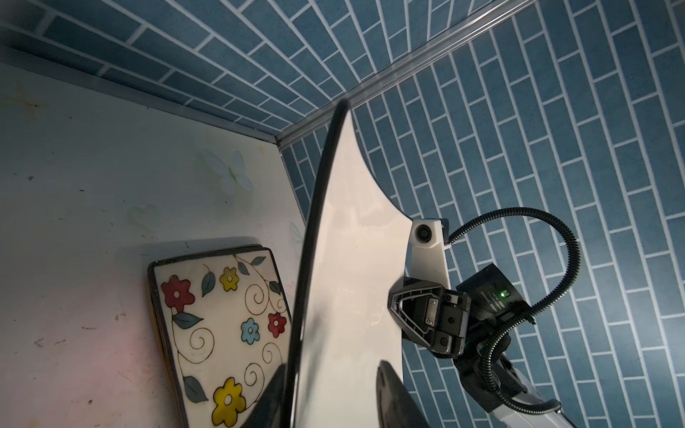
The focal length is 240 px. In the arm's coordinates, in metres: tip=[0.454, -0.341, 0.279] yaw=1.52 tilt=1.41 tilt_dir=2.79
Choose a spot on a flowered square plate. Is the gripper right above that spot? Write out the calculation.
Flowered square plate: pixel (222, 314)
Spot straight below the gripper: (46, 418)
Gap right in the picture ≈ 0.118 m
Gap up in the picture ≈ 0.126 m
Picture right, in the arm's axes = (cos(yaw), sin(yaw)) = (cos(1.52), sin(1.52)) = (0.051, 0.999)
Picture up, in the arm's axes = (-sin(yaw), cos(yaw)) = (-0.999, 0.051)
Move = gap right * picture right + gap up * picture up = 0.118 * (0.051, 0.999) + 0.126 * (-0.999, 0.051) = (-0.120, 0.124) m
Goal = tip + move = (0.454, -0.341) + (-0.120, 0.124) = (0.334, -0.217) m
Length of the move = sqrt((-0.120)^2 + 0.124^2) = 0.173 m
Lined up (within 0.02 m)? 0.173 >= 0.02, so no
